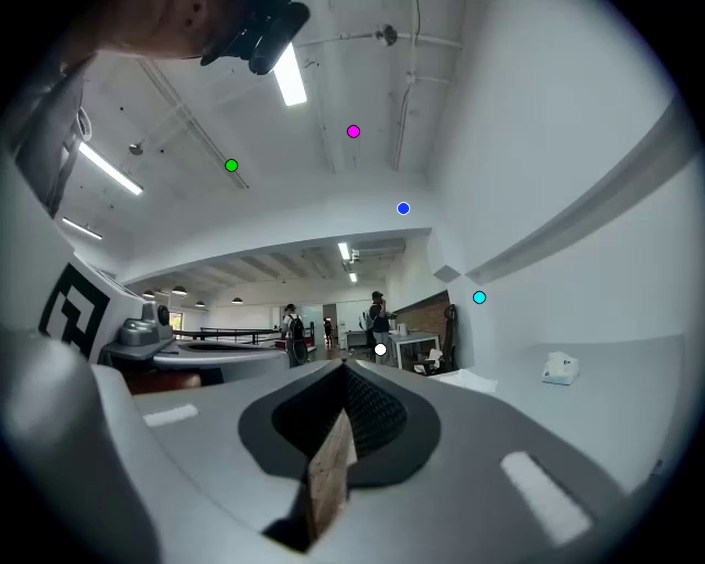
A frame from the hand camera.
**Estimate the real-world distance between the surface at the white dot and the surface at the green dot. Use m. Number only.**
4.13

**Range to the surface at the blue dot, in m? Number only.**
2.03

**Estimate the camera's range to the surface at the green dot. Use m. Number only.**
1.91

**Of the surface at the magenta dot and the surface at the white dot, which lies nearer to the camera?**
surface at the magenta dot

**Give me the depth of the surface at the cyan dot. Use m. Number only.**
1.54

